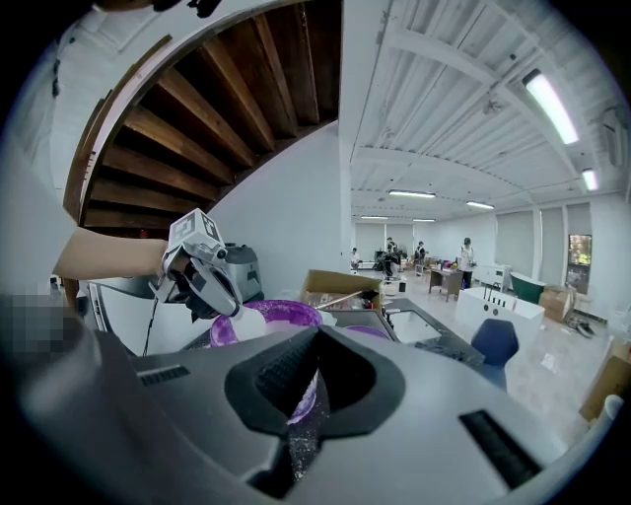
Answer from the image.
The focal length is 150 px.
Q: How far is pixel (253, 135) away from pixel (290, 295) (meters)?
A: 1.496 meters.
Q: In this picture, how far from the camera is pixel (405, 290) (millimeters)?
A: 4016 millimeters.
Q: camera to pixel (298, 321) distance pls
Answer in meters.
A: 0.275 meters.
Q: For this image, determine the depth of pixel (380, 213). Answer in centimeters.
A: 440.9 centimeters.
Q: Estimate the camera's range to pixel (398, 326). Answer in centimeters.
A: 98.7 centimeters.
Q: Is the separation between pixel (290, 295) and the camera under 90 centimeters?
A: No.
